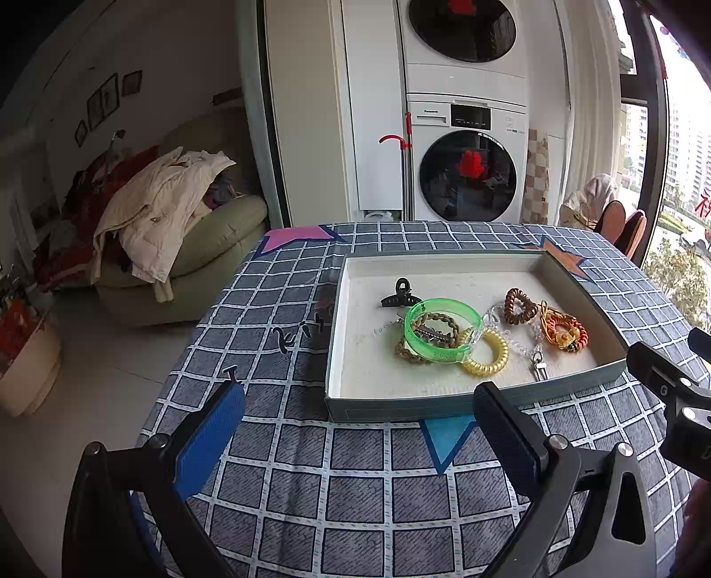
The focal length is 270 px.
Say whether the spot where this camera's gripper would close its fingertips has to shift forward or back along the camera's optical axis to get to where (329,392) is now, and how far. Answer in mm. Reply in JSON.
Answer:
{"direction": "forward", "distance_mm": 57}

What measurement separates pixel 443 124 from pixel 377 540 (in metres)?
1.36

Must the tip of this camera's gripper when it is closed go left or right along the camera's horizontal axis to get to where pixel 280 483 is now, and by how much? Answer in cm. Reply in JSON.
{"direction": "left", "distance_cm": 5.5}

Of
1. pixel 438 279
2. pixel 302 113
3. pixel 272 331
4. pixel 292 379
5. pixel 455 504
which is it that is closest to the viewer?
pixel 455 504

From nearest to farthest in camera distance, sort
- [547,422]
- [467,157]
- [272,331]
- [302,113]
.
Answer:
[547,422], [272,331], [302,113], [467,157]

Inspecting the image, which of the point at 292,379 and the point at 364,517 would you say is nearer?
the point at 364,517

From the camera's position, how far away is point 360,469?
6.53 inches

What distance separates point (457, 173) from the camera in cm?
114.0

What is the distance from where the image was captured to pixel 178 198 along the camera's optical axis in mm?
821

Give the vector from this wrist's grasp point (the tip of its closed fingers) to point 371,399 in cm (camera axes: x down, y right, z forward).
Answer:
(2.8, 0.9, 4.3)

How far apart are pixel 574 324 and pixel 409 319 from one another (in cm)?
19.5

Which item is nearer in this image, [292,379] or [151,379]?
[292,379]

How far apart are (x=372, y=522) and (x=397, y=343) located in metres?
0.16

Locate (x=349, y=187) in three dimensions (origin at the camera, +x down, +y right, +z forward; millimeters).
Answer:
(-479, -39, 1055)

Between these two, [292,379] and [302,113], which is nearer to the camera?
[292,379]

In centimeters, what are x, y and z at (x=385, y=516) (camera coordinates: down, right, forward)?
(13.6, 1.7, 13.7)

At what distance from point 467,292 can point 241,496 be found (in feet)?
1.02

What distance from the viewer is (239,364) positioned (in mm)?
258

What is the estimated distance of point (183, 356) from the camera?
0.26 m

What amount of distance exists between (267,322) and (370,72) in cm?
125.9

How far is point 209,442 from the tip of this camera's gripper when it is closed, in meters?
0.08

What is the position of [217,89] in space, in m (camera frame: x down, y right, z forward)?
(-1.566, -1.027, 1.335)

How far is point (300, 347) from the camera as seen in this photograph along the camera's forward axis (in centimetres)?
26.4

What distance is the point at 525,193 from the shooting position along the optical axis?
3.853 ft

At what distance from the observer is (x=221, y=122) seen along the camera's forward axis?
1.14 metres

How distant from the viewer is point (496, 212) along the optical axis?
1.22 meters

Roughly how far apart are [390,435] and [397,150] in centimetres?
129.1
